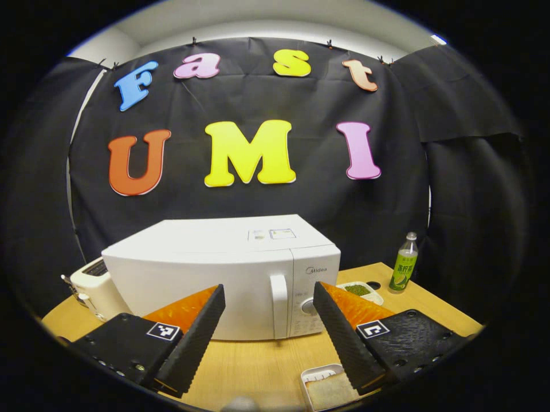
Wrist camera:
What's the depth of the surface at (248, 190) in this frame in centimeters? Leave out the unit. 67.0
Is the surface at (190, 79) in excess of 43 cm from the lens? Yes
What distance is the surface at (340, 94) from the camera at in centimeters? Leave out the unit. 65.1
